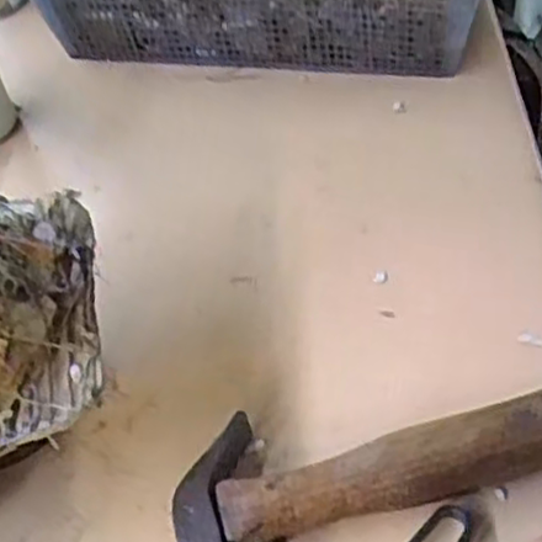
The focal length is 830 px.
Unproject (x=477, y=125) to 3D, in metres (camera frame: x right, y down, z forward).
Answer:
(0.124, -0.088, 0.489)

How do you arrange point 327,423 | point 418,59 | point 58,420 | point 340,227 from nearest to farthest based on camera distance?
point 58,420
point 327,423
point 340,227
point 418,59

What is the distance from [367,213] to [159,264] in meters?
0.12

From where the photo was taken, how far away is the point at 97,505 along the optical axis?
36.9 cm

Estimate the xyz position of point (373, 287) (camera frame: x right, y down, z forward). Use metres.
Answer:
(0.053, 0.008, 0.422)

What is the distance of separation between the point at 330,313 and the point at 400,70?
182 millimetres

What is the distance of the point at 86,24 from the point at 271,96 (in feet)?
0.42

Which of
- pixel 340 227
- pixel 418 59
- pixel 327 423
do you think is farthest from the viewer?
pixel 418 59

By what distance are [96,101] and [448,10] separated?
23.1 cm

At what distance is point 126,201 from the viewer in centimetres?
48.0

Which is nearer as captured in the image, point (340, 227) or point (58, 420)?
point (58, 420)

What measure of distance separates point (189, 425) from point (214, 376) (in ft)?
0.09

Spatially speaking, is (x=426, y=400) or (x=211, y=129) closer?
(x=426, y=400)

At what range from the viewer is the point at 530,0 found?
115.0 centimetres

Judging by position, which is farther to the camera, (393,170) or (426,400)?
(393,170)

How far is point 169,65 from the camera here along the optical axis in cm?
54.8

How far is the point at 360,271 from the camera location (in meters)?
0.43

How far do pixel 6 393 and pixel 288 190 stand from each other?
0.20m

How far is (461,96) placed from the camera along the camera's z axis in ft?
1.63

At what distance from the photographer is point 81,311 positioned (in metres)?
0.34

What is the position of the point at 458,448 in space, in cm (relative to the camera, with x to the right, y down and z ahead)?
(7.6, 7.2, 33.6)

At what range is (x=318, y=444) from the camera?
14.80 inches

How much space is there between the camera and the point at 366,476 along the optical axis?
13.29 inches
